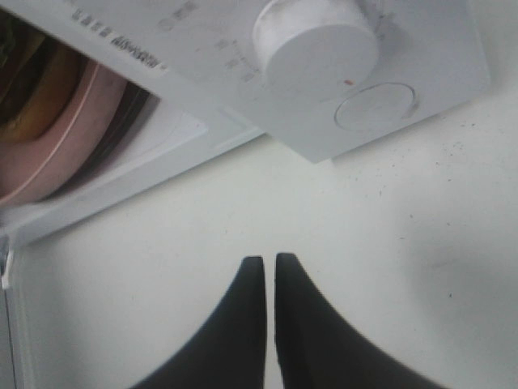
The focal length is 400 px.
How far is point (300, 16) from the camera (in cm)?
11.6
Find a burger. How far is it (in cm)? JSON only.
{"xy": [40, 68], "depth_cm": 29.6}
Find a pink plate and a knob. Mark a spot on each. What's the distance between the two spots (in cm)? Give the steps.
Pink plate: at (26, 160), depth ≈ 32.1 cm
Knob: at (316, 46), depth ≈ 11.6 cm
Offset in the image plane ≈ 20.1 cm
Depth offset = 32.1 − 11.6 = 20.5 cm
Distance = √(offset in the image plane² + depth offset²) = √(20.1² + 20.5²) = 28.7 cm
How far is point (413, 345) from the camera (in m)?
0.181
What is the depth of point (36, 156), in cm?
31.4
